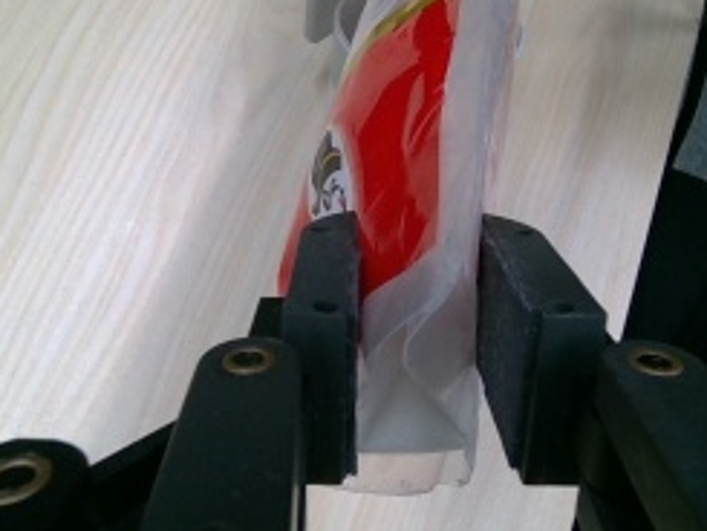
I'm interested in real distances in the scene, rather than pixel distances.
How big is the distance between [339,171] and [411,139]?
2.6 cm

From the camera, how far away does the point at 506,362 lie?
0.09m

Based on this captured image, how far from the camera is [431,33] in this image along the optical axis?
12.1 centimetres

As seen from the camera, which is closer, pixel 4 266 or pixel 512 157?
pixel 4 266

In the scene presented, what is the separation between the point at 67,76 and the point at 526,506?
0.35 meters

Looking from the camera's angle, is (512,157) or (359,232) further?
(512,157)

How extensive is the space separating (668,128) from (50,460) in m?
0.41

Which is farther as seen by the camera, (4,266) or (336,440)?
(4,266)

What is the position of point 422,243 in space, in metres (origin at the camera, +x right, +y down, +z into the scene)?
(0.012, -0.004, 0.106)

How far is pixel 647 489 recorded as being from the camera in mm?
63

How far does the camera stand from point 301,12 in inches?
15.46

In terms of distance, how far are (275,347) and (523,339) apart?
0.03 meters

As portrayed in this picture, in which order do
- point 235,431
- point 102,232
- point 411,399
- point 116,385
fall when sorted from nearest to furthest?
point 235,431, point 411,399, point 116,385, point 102,232

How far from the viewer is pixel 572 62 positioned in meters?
0.39

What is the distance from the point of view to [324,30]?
1.133 feet

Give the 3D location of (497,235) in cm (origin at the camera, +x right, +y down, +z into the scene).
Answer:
(2.5, -0.5, 10.9)

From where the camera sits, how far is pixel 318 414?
3.42 inches

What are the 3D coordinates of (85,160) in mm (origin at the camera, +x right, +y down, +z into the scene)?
(-151, -59, 358)

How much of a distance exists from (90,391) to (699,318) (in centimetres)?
38.2

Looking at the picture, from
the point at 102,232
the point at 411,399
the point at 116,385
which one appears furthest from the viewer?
the point at 102,232

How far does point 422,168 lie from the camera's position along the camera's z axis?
0.11 metres

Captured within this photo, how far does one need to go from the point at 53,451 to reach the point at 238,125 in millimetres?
322

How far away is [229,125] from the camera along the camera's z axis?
36.8 centimetres
